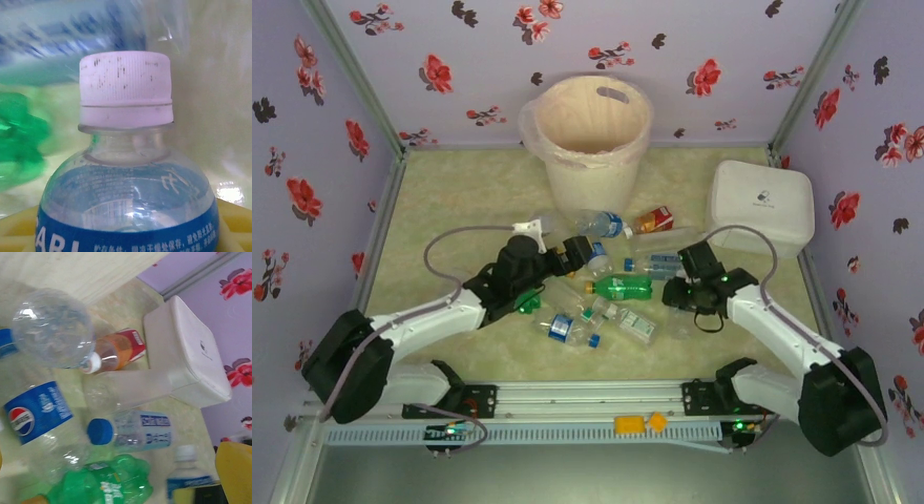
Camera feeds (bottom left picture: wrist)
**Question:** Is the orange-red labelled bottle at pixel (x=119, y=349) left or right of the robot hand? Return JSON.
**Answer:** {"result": "right"}

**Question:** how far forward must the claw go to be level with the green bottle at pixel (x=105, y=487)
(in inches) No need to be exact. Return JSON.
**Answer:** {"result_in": 2}

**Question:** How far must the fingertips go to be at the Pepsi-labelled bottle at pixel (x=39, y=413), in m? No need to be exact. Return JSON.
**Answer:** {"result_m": 0.12}

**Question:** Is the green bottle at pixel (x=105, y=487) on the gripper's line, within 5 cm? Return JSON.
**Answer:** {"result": false}

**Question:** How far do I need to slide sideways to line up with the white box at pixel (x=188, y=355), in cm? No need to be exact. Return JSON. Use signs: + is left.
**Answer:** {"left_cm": -16}

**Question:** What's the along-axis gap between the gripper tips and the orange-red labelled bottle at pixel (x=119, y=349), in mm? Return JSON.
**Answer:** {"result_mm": 227}

